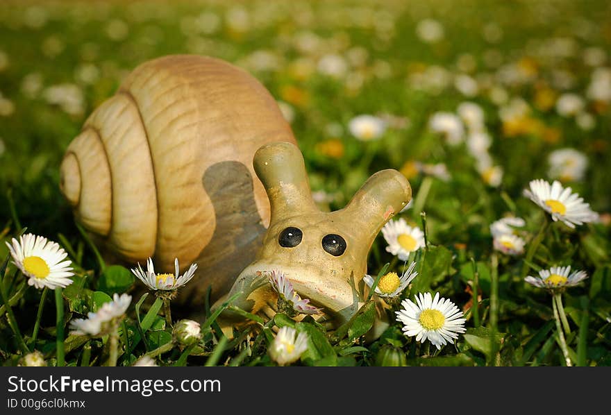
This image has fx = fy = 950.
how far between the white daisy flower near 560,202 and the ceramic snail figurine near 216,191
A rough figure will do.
114 mm

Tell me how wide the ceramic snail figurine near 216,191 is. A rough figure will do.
100 mm

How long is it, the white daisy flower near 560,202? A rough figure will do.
25 mm

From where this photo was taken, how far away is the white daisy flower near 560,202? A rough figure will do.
317 mm

